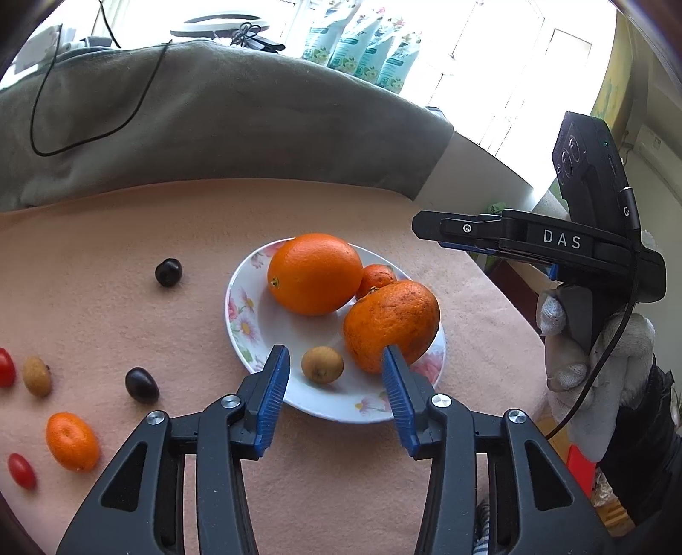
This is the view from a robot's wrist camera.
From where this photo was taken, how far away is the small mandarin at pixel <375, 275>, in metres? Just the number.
0.22
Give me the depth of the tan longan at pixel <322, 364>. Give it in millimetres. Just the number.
159
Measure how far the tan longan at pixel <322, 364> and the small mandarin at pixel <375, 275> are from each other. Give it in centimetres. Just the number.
9
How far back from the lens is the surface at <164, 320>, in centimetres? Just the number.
17
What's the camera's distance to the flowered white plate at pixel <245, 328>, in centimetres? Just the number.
17
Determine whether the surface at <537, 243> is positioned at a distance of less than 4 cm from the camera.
no
